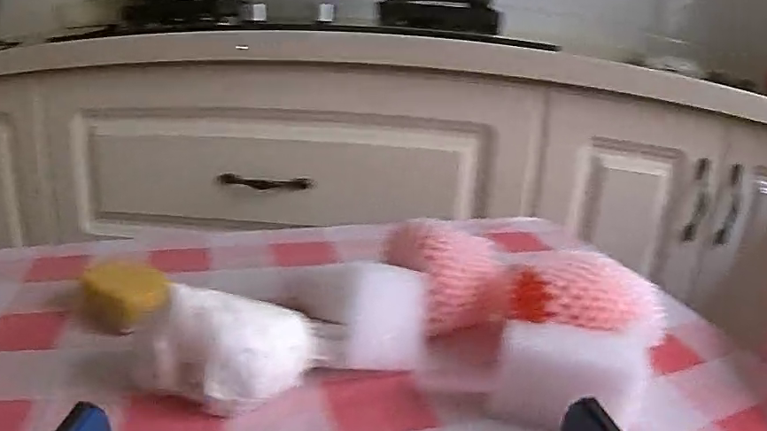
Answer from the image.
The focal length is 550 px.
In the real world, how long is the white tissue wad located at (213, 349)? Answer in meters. 0.092 meters
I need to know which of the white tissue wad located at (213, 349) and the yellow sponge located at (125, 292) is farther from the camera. The yellow sponge
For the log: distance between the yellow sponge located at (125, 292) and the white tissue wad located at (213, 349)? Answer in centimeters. 12.5 centimeters
